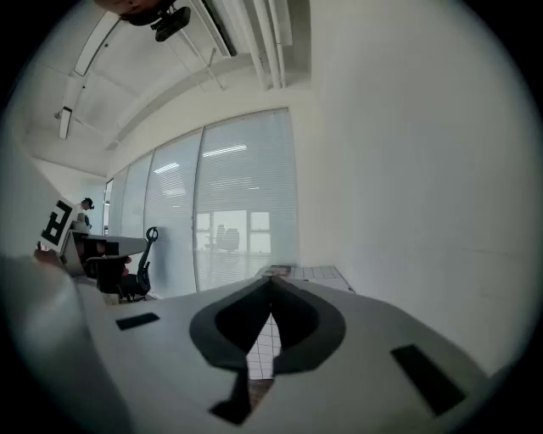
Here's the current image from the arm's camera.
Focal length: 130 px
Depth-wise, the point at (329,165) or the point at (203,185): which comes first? point at (329,165)
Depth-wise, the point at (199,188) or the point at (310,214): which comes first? point at (310,214)
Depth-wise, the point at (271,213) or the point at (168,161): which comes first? point at (271,213)
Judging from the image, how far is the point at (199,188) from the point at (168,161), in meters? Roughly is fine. 0.8
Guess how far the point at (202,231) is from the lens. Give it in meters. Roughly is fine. 1.2
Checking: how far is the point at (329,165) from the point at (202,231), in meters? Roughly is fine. 1.4
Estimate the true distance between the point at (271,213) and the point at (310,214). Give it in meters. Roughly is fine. 0.3
